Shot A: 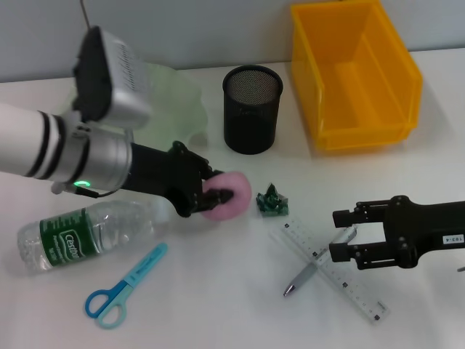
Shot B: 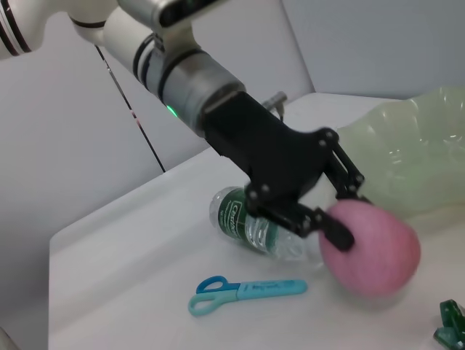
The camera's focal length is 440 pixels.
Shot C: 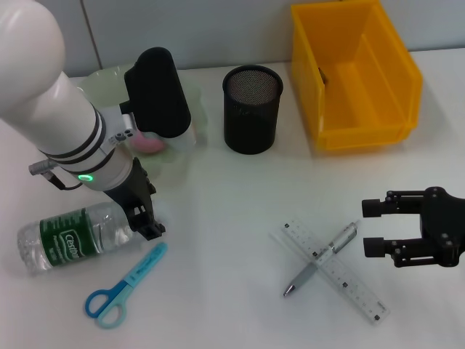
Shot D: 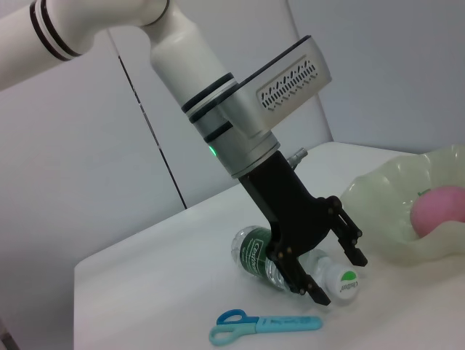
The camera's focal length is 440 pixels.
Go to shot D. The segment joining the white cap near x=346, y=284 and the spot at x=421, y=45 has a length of 40.0 centimeters.
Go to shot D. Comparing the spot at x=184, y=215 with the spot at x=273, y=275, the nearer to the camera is the spot at x=273, y=275.
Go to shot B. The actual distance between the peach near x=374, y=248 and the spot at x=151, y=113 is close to 63.4 centimeters.
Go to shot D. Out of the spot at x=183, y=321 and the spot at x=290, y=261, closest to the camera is the spot at x=290, y=261.
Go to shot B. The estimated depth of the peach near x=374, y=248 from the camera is 30.0 centimeters.
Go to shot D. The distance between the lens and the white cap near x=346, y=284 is 42.7 centimeters.
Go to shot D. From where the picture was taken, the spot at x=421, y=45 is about 64.4 centimeters away.
